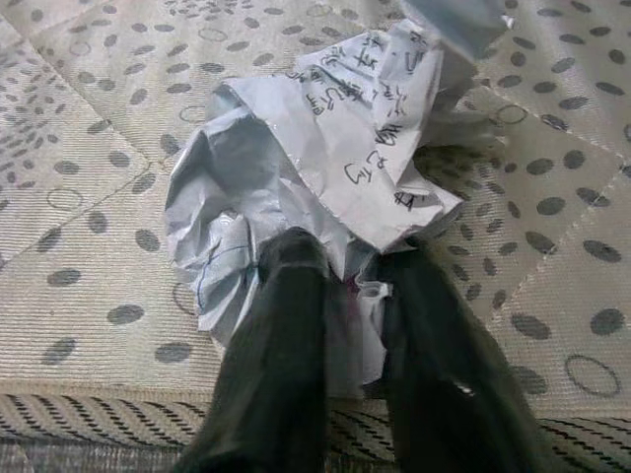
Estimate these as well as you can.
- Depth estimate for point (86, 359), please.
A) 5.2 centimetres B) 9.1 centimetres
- B
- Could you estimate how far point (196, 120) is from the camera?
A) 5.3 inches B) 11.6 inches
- A
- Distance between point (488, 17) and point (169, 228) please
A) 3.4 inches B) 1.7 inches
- A
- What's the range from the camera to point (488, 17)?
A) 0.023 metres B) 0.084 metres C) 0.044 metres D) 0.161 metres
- B
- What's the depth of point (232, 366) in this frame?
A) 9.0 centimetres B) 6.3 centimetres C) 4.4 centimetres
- B
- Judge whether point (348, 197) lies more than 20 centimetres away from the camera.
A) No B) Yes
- A
